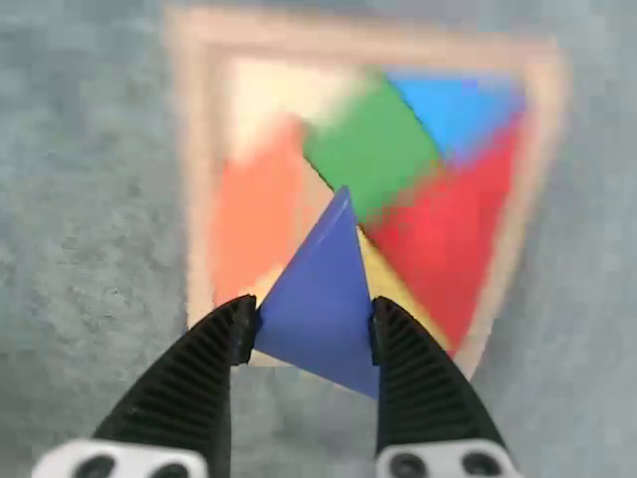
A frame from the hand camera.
1. How far is the spot at (263, 432) from me, looking through this camera?
roughly 20.6 cm
2. farther from camera: the spot at (320, 108) or the spot at (235, 345)?
the spot at (320, 108)
3. Roughly how far is the spot at (320, 108) from the spot at (235, 345) in the actual scene?
roughly 8.4 cm
4. what depth is the tray at (194, 150) at
roughly 14.5 cm
